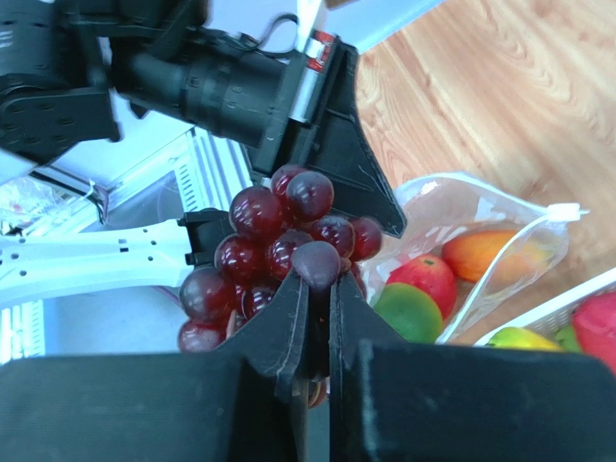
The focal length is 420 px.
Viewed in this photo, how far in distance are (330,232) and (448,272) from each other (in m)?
0.315

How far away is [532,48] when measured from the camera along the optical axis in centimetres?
52.1

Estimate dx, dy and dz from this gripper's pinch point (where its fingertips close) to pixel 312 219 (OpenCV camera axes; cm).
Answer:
(-0.1, -2.1, 0.9)

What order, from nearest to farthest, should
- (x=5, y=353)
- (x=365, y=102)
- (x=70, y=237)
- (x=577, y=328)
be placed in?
(x=577, y=328), (x=70, y=237), (x=365, y=102), (x=5, y=353)

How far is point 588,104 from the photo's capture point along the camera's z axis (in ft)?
1.544

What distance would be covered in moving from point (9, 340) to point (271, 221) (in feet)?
2.752

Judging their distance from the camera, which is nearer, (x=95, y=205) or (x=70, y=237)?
(x=70, y=237)

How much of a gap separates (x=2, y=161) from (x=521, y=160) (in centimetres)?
49.7

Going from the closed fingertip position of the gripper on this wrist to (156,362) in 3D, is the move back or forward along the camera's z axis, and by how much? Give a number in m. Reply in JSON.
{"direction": "back", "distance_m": 0.116}

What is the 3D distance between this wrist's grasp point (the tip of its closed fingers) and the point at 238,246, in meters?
0.034

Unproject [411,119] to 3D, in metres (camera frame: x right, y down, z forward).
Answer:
(0.143, -0.154, 0.563)

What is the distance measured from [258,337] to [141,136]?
732mm

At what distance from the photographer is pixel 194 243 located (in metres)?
0.459

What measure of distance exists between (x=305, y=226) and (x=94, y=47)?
0.157m

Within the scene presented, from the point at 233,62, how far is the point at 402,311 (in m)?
0.252

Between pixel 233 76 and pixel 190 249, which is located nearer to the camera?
pixel 233 76

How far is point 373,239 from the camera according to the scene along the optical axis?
0.539 ft

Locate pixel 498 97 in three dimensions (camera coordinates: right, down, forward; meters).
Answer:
(0.244, -0.171, 0.520)

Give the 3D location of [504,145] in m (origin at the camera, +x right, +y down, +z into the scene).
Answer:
(0.241, -0.105, 0.499)

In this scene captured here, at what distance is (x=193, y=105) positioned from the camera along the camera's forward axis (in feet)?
0.796

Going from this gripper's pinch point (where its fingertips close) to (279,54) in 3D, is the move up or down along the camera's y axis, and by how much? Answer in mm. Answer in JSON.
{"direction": "up", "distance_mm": 122}

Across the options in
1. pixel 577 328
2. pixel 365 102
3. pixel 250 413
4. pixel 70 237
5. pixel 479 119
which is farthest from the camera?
pixel 365 102

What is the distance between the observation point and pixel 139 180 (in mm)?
762

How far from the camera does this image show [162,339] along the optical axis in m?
0.623

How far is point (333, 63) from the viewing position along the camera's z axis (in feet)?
0.747

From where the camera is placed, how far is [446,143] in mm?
531

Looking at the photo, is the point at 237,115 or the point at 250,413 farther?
the point at 237,115
